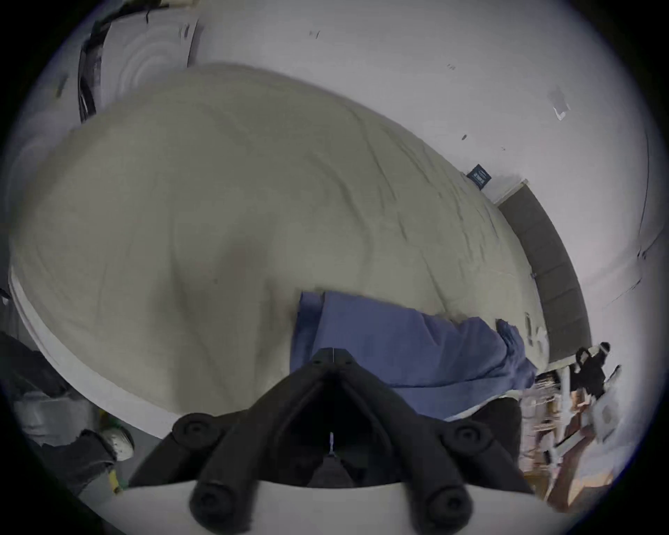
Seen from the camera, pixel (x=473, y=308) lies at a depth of 322 mm.
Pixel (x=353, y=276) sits 222 mm from the camera.
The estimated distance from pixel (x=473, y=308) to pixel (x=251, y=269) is 388 mm.
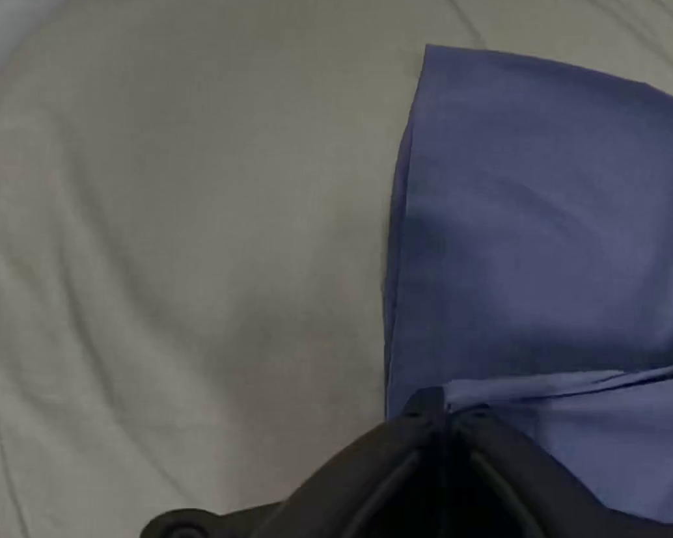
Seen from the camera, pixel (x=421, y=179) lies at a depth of 171 mm.
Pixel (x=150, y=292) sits 172 mm from the camera.
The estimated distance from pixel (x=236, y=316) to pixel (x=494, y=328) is 108 mm.
